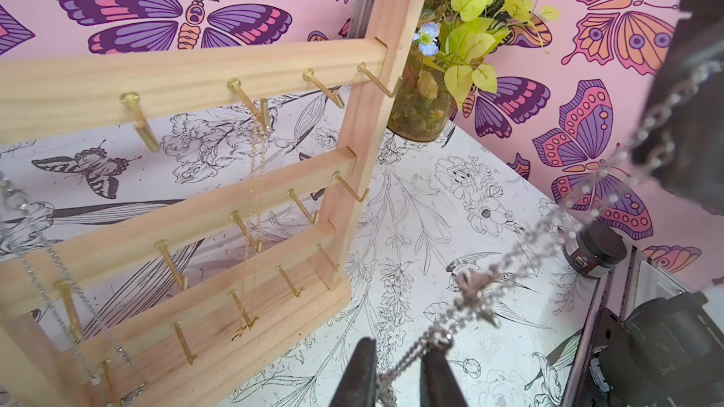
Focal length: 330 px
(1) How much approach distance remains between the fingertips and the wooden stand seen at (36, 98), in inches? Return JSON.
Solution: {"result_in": 1.8}
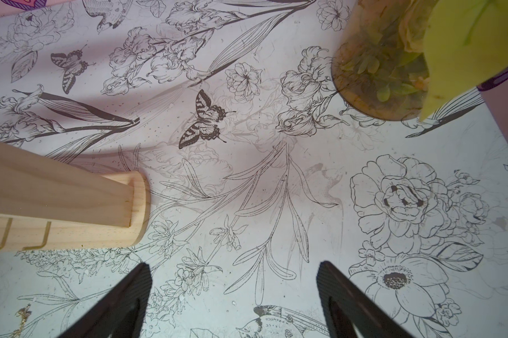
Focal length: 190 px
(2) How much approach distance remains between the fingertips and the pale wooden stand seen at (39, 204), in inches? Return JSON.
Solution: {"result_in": 1.9}
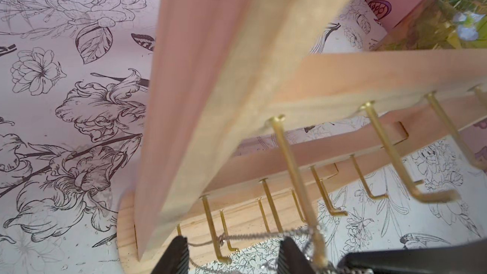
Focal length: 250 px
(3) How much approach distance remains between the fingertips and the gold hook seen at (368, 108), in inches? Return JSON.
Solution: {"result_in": 0.7}
